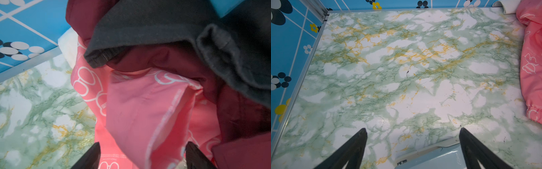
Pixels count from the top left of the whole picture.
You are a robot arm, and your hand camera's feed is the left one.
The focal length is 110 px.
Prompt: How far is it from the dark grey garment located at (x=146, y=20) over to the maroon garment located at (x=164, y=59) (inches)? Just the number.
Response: 1.5

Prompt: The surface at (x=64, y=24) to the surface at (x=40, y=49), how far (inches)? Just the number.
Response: 3.4

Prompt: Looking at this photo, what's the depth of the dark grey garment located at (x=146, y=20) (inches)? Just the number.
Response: 4.1

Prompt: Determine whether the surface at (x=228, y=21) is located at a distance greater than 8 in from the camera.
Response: No.

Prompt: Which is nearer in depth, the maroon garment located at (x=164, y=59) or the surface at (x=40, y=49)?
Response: maroon garment located at (x=164, y=59)

